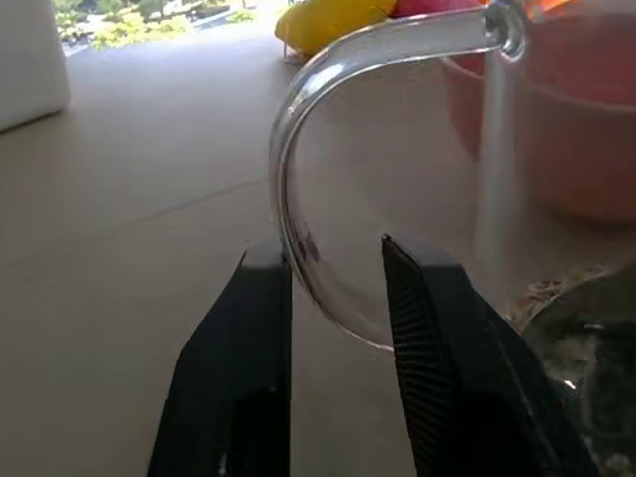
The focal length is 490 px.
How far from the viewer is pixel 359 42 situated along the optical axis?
88 millimetres

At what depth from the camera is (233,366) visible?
0.06 meters

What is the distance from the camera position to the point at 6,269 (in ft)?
0.61

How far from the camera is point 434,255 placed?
8.7cm

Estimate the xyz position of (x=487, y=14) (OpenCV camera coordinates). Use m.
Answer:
(0.030, -0.040, 0.087)

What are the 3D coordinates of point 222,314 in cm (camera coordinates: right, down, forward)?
(-1.4, 1.1, 7.1)

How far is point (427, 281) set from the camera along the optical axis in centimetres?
7.7

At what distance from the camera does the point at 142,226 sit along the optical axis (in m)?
0.20

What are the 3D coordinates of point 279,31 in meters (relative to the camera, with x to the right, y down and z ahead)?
(-0.031, -0.167, 0.384)

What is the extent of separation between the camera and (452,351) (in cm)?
6.5

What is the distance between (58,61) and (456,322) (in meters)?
0.35

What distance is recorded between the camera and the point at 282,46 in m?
0.45

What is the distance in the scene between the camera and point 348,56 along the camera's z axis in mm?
89
